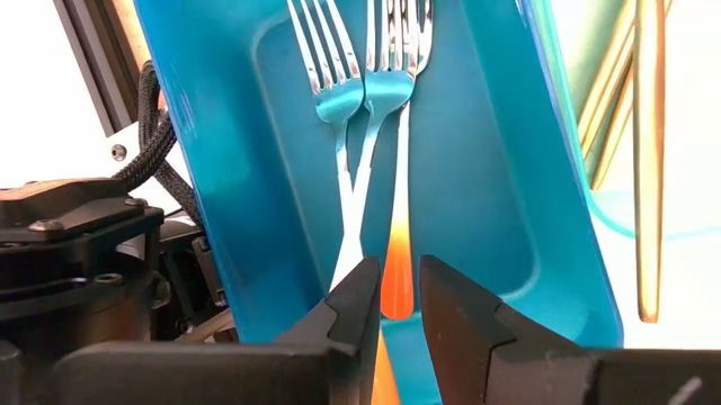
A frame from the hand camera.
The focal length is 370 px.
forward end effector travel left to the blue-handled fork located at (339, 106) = 0.086m
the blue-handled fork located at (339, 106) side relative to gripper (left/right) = Left
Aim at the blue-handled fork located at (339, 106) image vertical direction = Up
